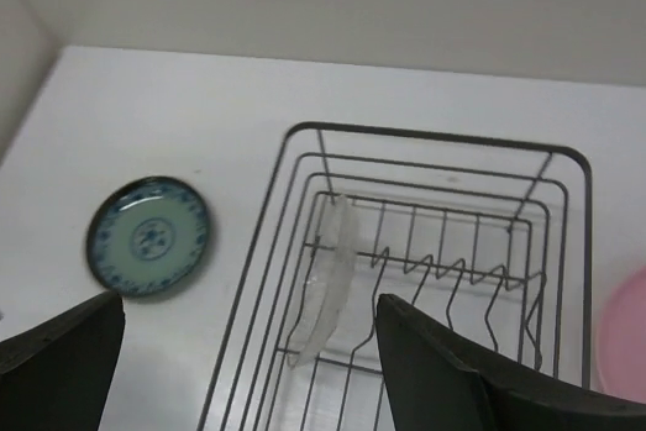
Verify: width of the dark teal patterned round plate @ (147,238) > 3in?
Yep.
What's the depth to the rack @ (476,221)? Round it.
Roughly 19in from the viewpoint.
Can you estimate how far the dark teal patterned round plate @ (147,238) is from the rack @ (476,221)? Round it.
Somewhere around 14in.
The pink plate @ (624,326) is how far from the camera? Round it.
16in or so.
